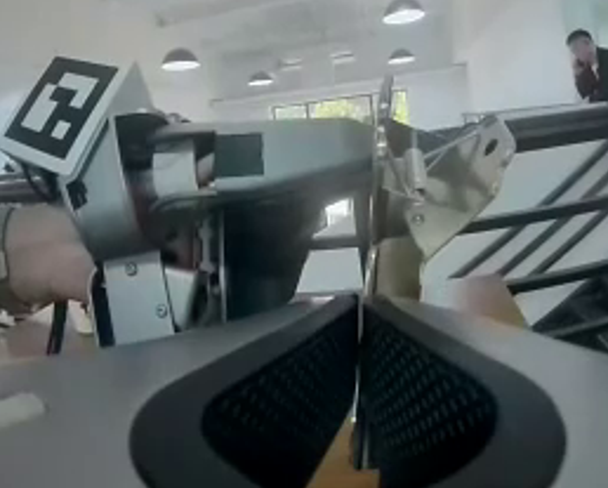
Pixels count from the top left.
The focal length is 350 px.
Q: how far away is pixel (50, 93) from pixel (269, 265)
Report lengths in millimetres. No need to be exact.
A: It comes to 142 millimeters.
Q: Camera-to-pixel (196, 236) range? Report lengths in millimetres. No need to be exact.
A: Depth: 190 millimeters.
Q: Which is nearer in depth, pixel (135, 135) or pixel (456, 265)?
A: The closer one is pixel (135, 135).
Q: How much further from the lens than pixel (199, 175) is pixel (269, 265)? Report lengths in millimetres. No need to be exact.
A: Looks like 39 millimeters.
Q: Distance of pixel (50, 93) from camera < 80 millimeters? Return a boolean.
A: false
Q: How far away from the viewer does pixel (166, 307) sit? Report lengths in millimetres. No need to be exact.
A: Approximately 164 millimeters.
